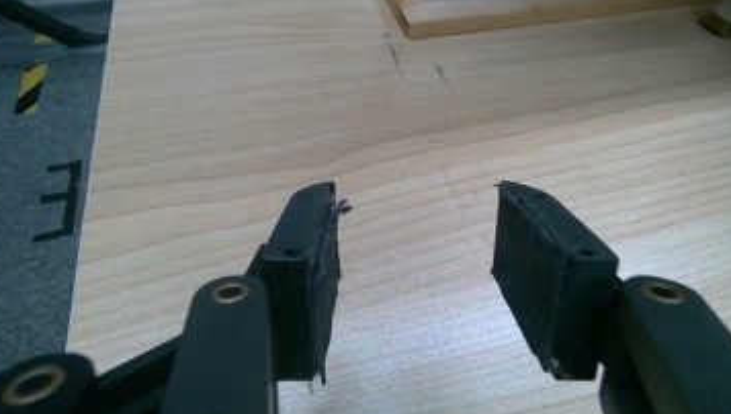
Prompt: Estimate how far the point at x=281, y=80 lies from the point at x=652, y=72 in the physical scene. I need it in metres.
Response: 0.201

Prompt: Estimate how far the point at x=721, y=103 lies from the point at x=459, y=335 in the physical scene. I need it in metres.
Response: 0.196

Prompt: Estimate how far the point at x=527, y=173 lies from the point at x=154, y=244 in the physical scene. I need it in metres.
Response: 0.157

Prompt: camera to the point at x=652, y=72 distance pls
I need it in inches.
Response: 9.4

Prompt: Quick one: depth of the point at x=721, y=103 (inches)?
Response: 8.9

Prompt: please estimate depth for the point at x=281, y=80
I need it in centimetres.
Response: 22.6

